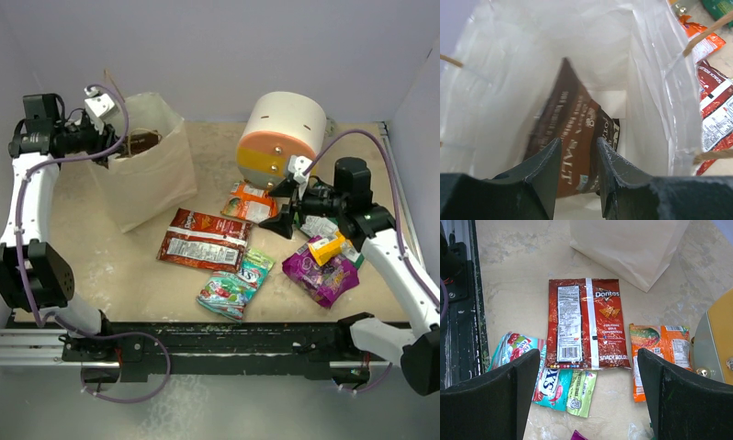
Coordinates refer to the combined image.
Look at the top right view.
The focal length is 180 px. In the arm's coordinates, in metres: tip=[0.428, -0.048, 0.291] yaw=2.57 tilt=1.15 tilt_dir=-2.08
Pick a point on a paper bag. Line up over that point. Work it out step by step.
Paper bag: pixel (509, 69)
Going straight down, the gripper lands at: (601, 159)
Offset right in the image ~ -0.102 m
Offset up in the image ~ 0.102 m
Image right, in the arm's axes = (cos(yaw), sin(yaw)) = (cos(2.57), sin(2.57)) = (-0.841, 0.541)
Image up, in the arm's axes = (-sin(yaw), cos(yaw)) = (-0.541, -0.841)
Move = offset right * image right + offset up * image up = -0.102 * (-0.841, 0.541) + 0.102 * (-0.541, -0.841) = (0.031, -0.141) m
New position = tip + move = (0.428, -0.048) + (0.031, -0.141) = (0.459, -0.189) m
Distance to move = sqrt(0.031**2 + (-0.141)**2) = 0.144 m
Lined up already (within 0.02 m)? 0.144 >= 0.02, so no
